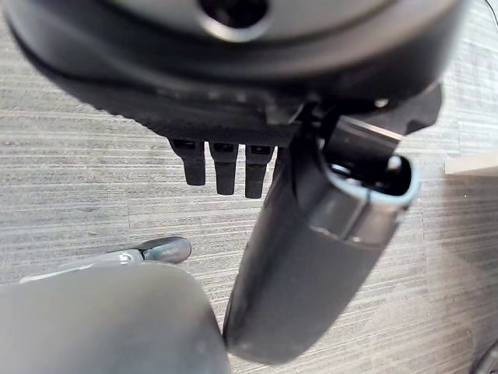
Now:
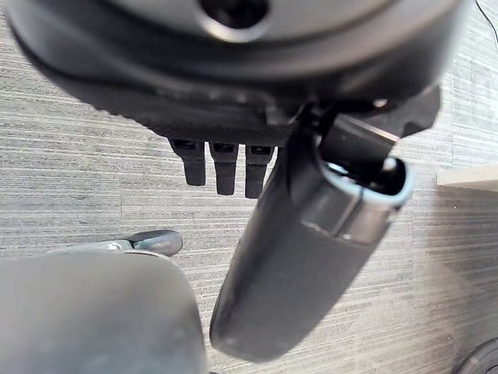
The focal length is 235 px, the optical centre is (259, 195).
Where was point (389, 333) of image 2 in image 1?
[405, 328]
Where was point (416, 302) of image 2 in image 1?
[431, 296]
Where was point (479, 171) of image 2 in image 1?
[488, 157]
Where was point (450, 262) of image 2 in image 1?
[463, 253]
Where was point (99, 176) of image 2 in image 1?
[106, 187]
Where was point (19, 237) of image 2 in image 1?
[31, 252]
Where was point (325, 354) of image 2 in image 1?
[341, 353]
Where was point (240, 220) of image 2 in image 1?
[246, 223]
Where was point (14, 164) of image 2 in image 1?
[22, 181]
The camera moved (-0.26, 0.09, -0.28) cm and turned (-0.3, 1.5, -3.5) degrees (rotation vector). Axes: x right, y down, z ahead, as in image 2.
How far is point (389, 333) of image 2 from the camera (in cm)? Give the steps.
Same point in image 1: (405, 328)
Lens distortion: small
With the camera's turn undone = (405, 328) rotated by (0.3, -1.5, 3.5) degrees = (388, 333)
Disparity in x = 388 - 389 = -1 px, too small to triangulate
Estimated depth: about 84.8 cm
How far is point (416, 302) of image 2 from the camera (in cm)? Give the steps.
Same point in image 1: (431, 296)
Lens distortion: small
With the camera's turn undone = (431, 296) rotated by (0.3, -1.5, 3.5) degrees = (415, 303)
Disparity in x = 415 - 416 = -1 px, too small to triangulate
Estimated depth: about 90.1 cm
